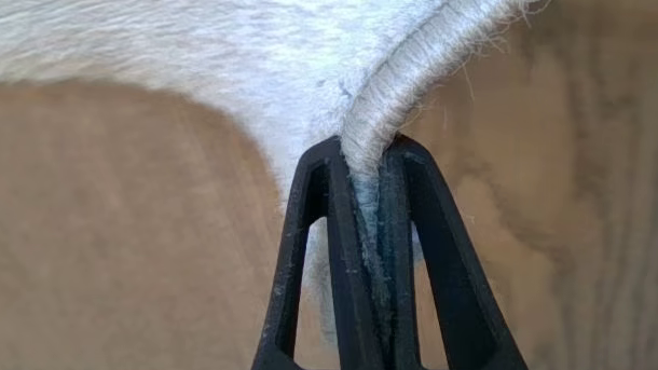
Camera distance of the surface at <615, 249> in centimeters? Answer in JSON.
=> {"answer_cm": 36.2}
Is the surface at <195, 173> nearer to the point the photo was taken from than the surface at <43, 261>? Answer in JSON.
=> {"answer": true}
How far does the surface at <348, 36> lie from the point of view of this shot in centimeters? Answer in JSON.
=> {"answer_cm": 26.1}
